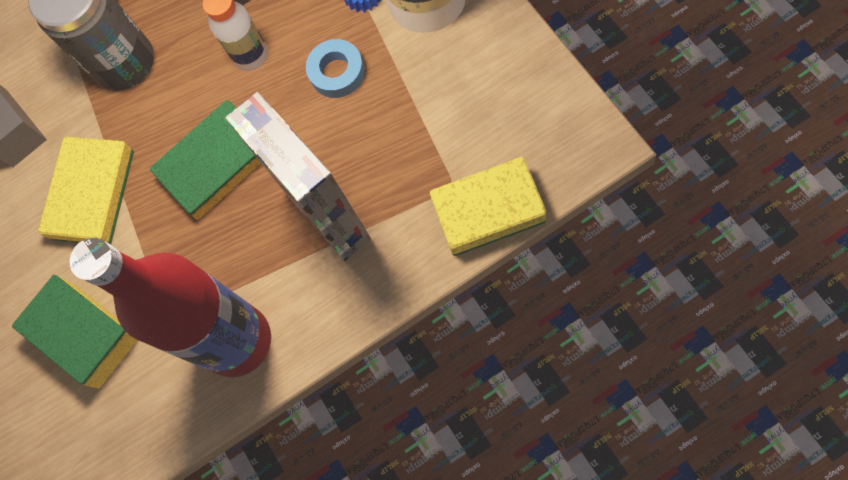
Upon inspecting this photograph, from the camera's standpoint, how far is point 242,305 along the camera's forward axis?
2.656 feet

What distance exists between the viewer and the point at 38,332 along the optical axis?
87.6 centimetres

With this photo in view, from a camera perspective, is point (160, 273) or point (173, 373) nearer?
point (160, 273)

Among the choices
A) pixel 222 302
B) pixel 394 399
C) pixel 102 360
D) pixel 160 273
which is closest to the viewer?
pixel 160 273

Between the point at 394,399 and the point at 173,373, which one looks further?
the point at 394,399

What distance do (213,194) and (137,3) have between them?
279 millimetres

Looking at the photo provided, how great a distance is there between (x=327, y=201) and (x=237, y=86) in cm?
28.1

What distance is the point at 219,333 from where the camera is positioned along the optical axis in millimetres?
754

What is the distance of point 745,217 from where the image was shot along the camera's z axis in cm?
176.1

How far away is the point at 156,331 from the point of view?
688 millimetres

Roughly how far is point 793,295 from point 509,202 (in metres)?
1.06

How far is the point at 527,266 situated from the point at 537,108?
35.17 inches

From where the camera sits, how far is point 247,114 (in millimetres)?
752

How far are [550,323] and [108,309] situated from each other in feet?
3.35

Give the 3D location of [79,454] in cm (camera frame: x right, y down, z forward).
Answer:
(-34.4, 21.4, 87.3)

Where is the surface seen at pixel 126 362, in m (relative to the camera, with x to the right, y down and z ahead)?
(-0.305, 0.125, 0.895)

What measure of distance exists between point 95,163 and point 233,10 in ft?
0.74

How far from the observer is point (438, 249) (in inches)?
34.99

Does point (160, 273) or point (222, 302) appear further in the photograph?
point (222, 302)

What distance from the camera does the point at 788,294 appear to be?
1.71 m

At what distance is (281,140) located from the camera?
2.428 ft

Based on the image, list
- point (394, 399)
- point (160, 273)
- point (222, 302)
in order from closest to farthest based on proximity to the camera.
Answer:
point (160, 273), point (222, 302), point (394, 399)

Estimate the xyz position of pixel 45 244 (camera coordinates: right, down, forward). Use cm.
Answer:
(-41.0, 0.5, 94.7)
